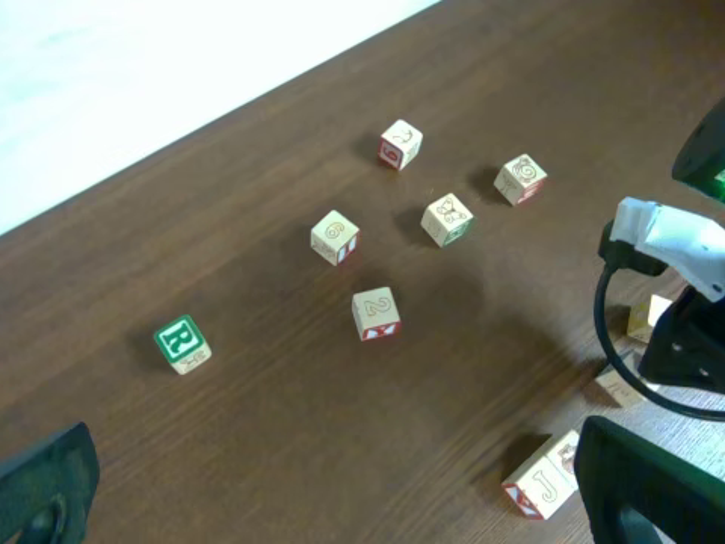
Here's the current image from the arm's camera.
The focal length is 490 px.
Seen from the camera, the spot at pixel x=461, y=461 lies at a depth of 37.2 centimeters.
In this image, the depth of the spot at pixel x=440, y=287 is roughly 43.8 centimeters.
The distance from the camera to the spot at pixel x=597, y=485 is 9.0 centimeters.
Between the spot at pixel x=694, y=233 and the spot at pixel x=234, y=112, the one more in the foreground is the spot at pixel x=694, y=233.
